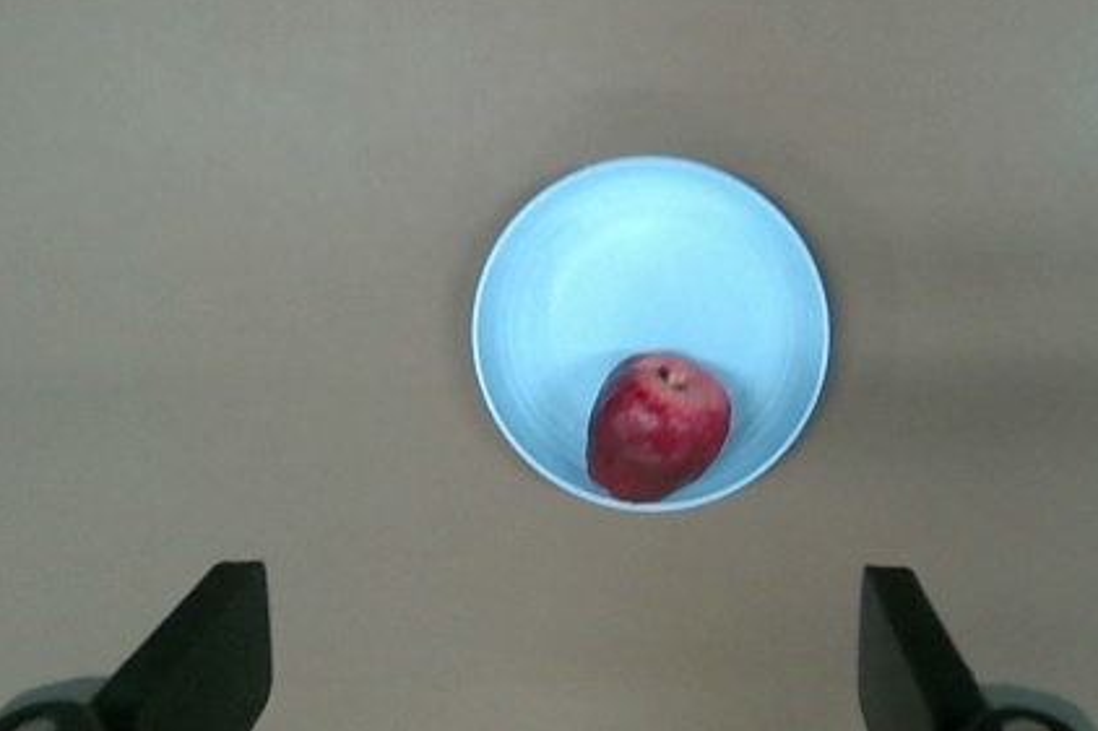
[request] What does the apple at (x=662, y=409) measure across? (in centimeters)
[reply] Approximately 7.0 centimeters
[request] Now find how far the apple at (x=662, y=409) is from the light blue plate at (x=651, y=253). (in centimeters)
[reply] Approximately 9.4 centimeters
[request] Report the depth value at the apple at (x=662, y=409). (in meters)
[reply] Approximately 0.533 meters
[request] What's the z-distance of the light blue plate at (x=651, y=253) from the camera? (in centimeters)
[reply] Approximately 57.8 centimeters
